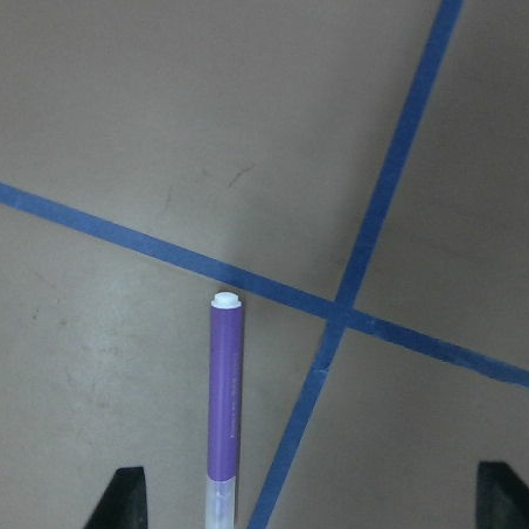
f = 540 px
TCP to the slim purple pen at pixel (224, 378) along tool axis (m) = 0.114
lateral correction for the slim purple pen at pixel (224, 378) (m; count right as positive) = -0.034
